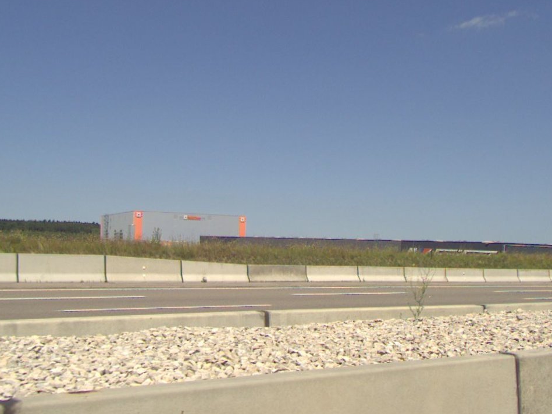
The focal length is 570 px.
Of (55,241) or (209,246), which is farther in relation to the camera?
(209,246)

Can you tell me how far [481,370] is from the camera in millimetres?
4074

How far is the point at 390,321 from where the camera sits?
6.10m

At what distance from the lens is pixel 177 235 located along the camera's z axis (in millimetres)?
29892

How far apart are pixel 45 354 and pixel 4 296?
12526 millimetres

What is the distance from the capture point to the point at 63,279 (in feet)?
70.8

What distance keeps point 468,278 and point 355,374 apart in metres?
34.9

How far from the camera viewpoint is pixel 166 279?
2407cm

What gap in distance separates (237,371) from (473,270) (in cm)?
3586

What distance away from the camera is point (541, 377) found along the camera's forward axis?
4428 millimetres

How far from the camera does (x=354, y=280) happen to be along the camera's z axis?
29.7m

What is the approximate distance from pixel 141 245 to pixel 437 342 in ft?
79.2

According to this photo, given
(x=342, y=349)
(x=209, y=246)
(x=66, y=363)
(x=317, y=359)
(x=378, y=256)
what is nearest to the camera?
(x=66, y=363)

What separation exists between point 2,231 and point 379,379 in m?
24.7

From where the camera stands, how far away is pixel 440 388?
380 cm

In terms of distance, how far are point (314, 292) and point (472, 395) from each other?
16592mm

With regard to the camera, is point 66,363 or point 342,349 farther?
point 342,349

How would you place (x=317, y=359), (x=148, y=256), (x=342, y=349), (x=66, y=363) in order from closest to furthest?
(x=66, y=363) < (x=317, y=359) < (x=342, y=349) < (x=148, y=256)

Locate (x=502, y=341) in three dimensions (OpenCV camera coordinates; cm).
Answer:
(206, 119, 538)

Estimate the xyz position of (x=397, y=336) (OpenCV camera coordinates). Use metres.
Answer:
(1.08, 1.12, 5.20)

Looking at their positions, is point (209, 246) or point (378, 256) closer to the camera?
point (209, 246)

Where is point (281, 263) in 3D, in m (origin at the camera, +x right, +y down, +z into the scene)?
(0.23, 2.74, 28.66)

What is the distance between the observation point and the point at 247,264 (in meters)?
27.4
